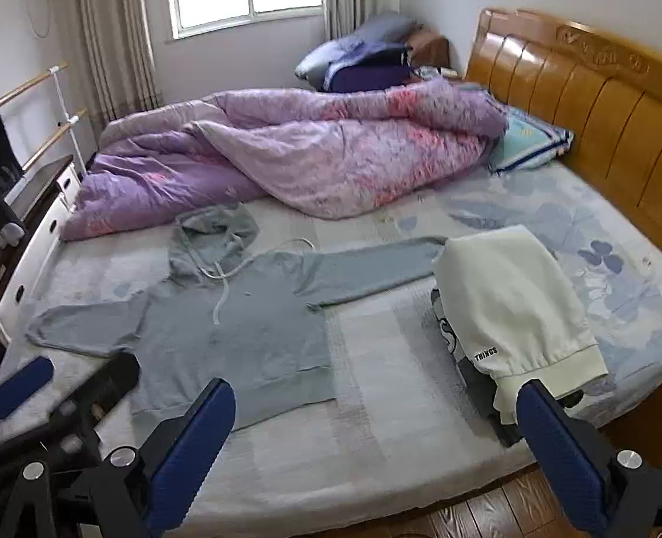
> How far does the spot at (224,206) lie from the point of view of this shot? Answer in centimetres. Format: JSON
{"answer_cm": 104.6}
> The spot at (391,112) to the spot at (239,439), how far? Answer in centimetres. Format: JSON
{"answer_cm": 107.0}
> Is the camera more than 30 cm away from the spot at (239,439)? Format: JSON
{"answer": true}
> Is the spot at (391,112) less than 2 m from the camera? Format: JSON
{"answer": true}
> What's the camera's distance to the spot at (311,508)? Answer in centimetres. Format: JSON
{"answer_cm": 50.5}
